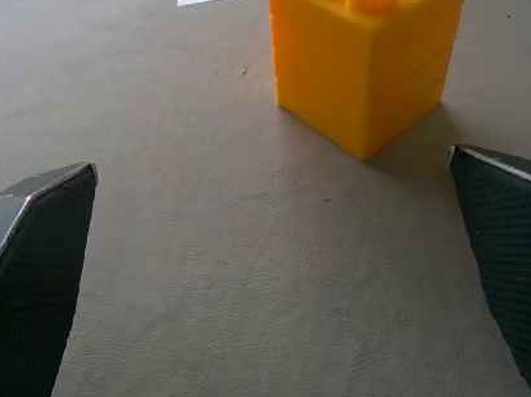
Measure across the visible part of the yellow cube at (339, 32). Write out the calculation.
True span ≈ 4.6 cm
Edges: (271, 17), (451, 59)
Apparent span = √((451 - 271)² + (59 - 17)²) = 185 px
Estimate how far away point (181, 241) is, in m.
0.11
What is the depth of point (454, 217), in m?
0.11
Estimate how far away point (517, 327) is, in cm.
7.8
